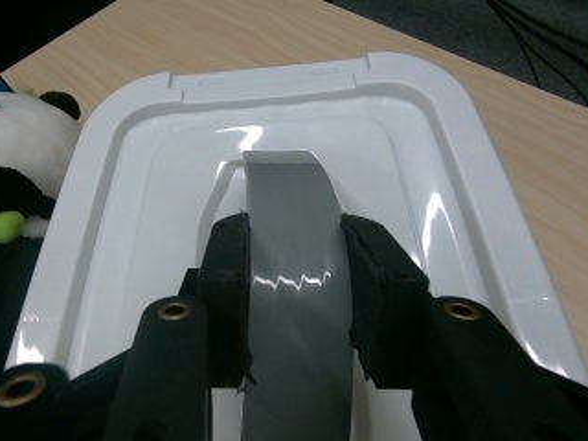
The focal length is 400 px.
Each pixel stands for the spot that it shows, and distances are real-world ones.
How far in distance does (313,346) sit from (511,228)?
135 mm

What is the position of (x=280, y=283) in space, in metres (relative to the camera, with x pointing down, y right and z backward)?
(0.014, -0.003, -0.091)

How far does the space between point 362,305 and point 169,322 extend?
0.134ft

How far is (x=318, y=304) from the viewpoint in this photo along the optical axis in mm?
91

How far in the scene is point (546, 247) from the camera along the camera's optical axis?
279mm

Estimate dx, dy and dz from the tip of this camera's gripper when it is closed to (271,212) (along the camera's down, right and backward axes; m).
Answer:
(-0.009, -0.006, 0.001)

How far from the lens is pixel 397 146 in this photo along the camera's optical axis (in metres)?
0.223

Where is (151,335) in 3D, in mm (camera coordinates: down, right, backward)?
(18, -23, -62)

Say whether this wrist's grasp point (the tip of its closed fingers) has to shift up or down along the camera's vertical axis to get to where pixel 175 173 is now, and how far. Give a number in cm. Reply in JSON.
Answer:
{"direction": "up", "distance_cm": 3.3}

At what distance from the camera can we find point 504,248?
180mm

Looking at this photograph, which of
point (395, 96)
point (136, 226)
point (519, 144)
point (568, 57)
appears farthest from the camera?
point (568, 57)

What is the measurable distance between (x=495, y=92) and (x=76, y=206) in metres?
0.340

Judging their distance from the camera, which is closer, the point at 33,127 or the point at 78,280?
the point at 78,280

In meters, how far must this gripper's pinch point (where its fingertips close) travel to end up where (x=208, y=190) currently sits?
0.113

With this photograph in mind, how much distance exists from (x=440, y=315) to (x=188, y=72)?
1.238 feet

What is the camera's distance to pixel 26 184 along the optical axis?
20.9 centimetres

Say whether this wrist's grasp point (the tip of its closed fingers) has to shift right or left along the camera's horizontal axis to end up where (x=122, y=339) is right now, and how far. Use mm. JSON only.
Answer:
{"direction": "left", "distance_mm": 78}

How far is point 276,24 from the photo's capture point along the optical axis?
16.54 inches

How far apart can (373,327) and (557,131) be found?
32.8cm

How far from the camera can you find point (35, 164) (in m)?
0.231

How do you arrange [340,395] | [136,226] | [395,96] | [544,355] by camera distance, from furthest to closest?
1. [395,96]
2. [136,226]
3. [544,355]
4. [340,395]

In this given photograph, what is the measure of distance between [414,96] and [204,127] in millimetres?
122

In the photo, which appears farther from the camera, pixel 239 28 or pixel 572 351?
pixel 239 28

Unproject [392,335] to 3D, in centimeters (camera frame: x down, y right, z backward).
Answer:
(2.2, 1.9, -8.0)

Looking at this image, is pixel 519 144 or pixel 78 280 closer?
pixel 78 280

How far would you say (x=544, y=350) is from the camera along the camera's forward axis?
148mm

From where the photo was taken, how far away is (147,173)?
8.68 inches
